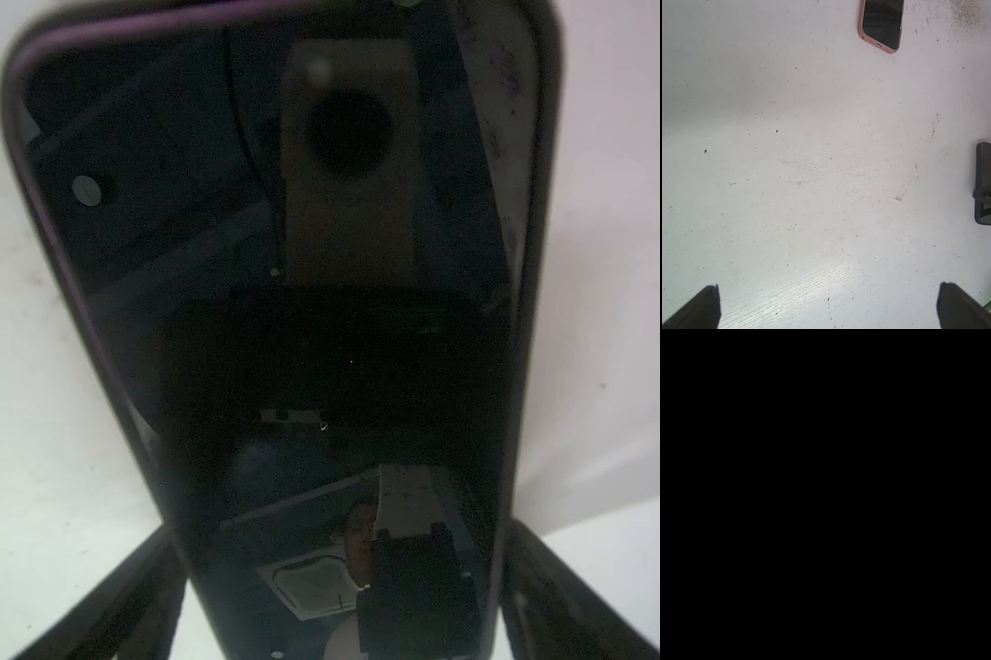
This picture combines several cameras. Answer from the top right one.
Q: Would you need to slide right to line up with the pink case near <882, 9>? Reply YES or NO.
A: YES
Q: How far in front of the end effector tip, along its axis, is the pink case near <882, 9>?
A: ~355 mm
